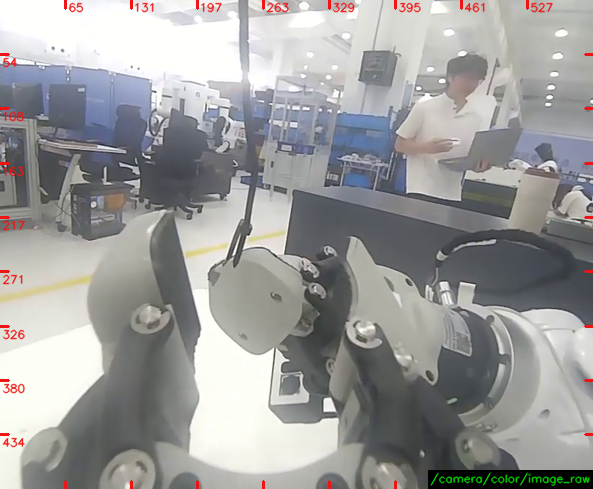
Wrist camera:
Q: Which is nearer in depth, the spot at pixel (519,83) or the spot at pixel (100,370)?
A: spot at pixel (100,370)
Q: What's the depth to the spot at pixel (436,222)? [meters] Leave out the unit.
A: 0.83
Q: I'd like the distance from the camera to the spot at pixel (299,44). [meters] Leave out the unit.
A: 7.77
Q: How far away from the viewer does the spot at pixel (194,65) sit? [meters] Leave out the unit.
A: 7.52
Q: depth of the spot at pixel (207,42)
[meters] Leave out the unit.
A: 7.55
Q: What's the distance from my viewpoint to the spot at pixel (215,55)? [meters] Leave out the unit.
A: 7.62
